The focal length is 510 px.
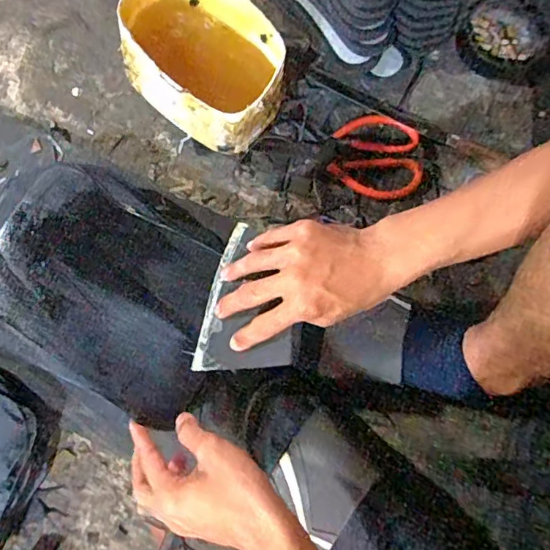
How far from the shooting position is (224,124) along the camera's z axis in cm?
52.8

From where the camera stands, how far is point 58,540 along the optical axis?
52.7 centimetres

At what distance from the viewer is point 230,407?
21.11 inches

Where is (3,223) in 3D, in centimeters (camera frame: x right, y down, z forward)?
(-28.5, -5.3, 49.9)

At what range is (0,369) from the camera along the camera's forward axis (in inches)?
20.85

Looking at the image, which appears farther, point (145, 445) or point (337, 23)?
point (337, 23)

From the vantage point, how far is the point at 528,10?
71.9cm

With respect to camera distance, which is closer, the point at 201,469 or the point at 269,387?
the point at 201,469

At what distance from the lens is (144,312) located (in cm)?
50.9

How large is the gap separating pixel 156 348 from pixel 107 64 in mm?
377

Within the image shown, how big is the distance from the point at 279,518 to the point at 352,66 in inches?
20.30

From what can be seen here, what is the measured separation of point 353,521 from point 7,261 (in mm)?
406

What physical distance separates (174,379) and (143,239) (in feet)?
0.47

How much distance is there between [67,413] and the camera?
1.802ft

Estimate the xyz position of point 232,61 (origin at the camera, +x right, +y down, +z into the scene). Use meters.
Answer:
(-0.052, -0.257, 0.592)

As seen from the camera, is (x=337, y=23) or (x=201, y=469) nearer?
(x=201, y=469)

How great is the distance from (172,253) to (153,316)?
0.218 ft

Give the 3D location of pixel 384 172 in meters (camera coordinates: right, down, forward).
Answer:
(0.125, -0.123, 0.625)

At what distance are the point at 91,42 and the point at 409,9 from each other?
39.8 cm

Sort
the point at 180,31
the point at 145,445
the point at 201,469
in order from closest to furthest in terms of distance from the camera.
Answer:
1. the point at 201,469
2. the point at 145,445
3. the point at 180,31

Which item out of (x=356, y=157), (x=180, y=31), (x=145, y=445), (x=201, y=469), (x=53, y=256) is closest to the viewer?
(x=201, y=469)

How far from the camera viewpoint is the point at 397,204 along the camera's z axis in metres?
0.62

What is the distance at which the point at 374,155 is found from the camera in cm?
63.2
